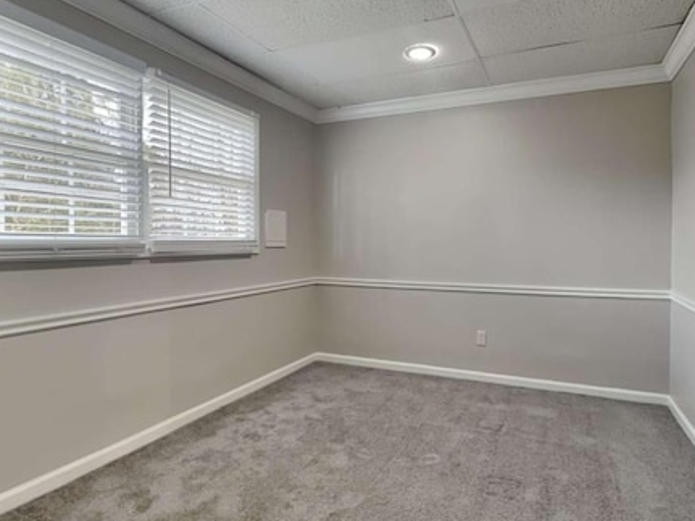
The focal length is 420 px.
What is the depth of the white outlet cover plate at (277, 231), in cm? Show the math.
Endpoints: (275, 209), (275, 248)
Real span ≈ 32.4 cm
Apparent span = 248 − 209 = 39 px
Distance = focal length × real span / apparent span = 420 × 32.4 / 39 = 348.9 cm
